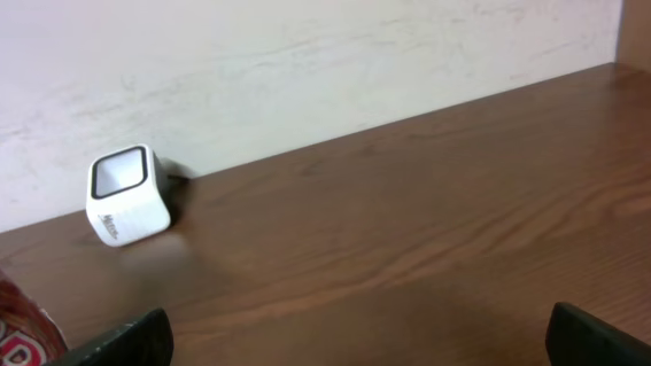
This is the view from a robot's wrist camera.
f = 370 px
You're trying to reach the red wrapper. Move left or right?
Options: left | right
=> left
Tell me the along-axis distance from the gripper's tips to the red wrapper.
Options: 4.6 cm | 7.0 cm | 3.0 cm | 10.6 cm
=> 10.6 cm
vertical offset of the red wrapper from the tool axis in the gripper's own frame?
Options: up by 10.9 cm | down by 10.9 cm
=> down by 10.9 cm
